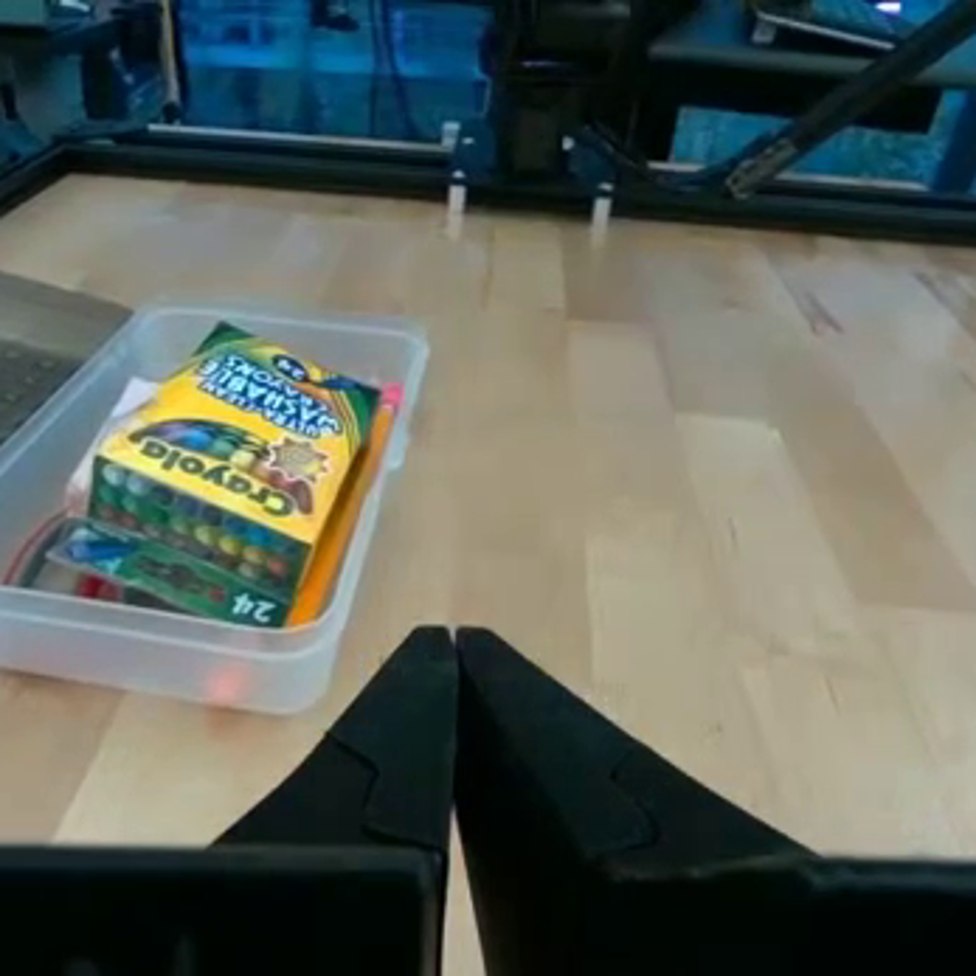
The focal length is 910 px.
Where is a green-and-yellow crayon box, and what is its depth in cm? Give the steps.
Position in the image: (226, 459)
Endpoints: (118, 424), (328, 521)
Size in pixels = sqrt((328 - 118)**2 + (521 - 424)**2) = 231 px
Physical size ~ 7.4 cm
Distance = focal length * physical size / size in pixels = 910 * 7.4 / 231 = 29.2 cm
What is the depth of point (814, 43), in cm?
99.8
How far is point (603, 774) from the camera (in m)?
0.068
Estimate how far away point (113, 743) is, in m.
0.255
